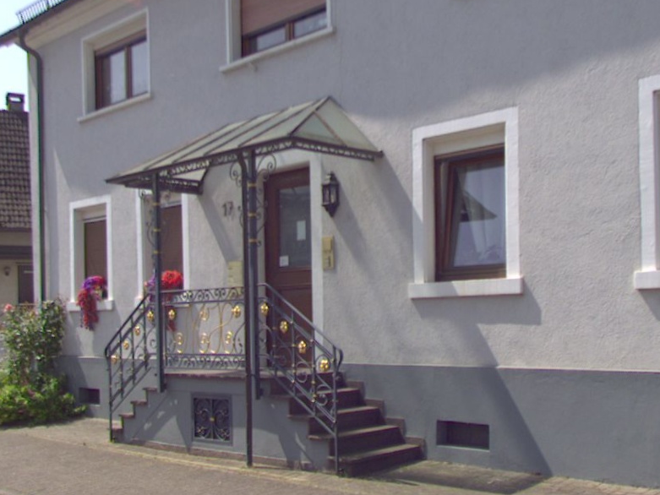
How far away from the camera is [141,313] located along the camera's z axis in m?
9.50

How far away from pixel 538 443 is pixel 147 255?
634cm

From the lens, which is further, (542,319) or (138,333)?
(138,333)

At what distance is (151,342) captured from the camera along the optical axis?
446 inches

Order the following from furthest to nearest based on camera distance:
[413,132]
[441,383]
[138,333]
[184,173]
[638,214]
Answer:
[138,333] > [184,173] > [413,132] > [441,383] > [638,214]

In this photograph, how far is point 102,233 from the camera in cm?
1262

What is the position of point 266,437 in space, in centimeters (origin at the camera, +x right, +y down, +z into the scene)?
(-62, 181, 814)

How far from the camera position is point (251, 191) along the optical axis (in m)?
10.0

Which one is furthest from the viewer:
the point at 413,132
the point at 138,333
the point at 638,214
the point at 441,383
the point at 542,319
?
the point at 138,333

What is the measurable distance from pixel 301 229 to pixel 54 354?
4946 mm

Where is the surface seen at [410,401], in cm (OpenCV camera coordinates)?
(79, 148, 822)

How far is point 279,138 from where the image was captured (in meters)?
7.71

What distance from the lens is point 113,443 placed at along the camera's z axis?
10.0 metres

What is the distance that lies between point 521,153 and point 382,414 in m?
2.83

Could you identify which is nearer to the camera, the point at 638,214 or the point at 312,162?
the point at 638,214

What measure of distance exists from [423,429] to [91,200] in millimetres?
6765

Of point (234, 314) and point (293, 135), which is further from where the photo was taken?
point (234, 314)

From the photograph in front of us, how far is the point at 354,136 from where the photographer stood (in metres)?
8.88

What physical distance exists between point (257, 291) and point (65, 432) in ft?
11.4

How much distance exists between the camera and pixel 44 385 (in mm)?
13151

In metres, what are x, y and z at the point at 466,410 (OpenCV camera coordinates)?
(1.26, 1.47, 7.74)

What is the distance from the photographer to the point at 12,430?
1173cm

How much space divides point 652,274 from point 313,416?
10.5 ft
